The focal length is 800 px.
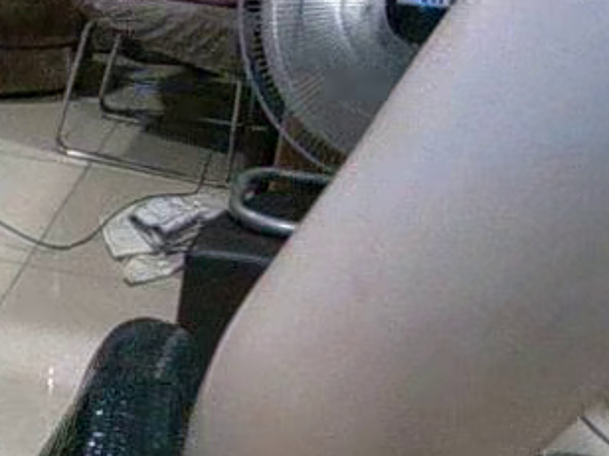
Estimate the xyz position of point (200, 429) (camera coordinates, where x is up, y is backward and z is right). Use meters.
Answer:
(-0.016, -0.062, -0.008)

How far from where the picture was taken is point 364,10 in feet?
3.115

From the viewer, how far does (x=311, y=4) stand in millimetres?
952

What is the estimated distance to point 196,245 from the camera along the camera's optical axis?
3.043 feet

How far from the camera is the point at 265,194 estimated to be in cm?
106.4

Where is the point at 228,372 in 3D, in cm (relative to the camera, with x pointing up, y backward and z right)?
(-1.2, -6.5, -0.6)

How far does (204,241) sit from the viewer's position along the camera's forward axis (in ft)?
3.087

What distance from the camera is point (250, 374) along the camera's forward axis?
0.062 metres

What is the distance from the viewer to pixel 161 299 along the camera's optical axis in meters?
1.274

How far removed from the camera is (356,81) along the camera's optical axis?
962 millimetres

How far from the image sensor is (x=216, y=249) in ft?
3.052
